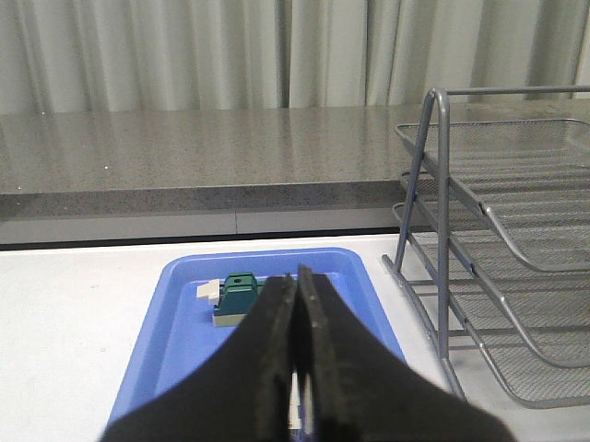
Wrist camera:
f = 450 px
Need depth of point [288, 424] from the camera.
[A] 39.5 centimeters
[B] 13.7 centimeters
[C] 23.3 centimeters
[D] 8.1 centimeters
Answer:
[D]
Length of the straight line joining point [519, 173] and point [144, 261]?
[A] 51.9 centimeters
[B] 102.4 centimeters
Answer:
[A]
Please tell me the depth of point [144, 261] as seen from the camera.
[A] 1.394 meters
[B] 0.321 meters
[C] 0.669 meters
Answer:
[C]
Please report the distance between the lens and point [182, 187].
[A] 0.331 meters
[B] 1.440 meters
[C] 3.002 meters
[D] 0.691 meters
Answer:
[D]
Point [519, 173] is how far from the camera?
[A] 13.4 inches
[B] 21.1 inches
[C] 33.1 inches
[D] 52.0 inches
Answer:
[B]
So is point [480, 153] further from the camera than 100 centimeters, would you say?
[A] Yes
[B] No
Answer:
[B]
